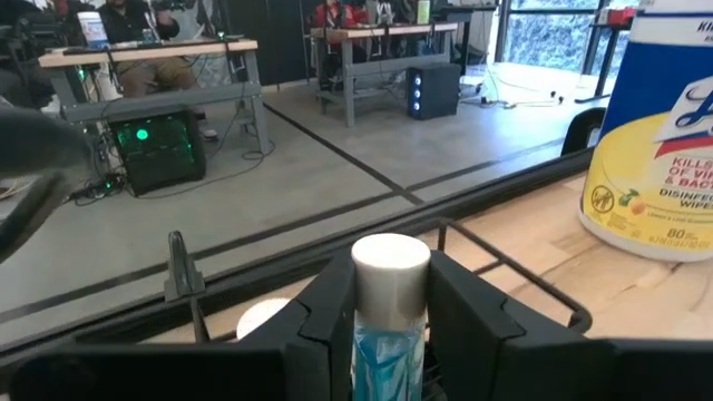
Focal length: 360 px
**Question:** Guess how far the surface at <427, 182> is from the lens. Measure in metres. Digits only.
**Answer:** 2.46

**Question:** So how far is the surface at <329, 221> from the surface at <359, 134> in metres? Digits only.
**Answer:** 1.55

**Question:** From the surface at <65, 283>, how far is the surface at <357, 149> in metres? Digits only.
**Answer:** 2.11

**Question:** How far does the surface at <357, 149> lie from the point of view of this shot in metres? Digits only.
**Answer:** 3.05

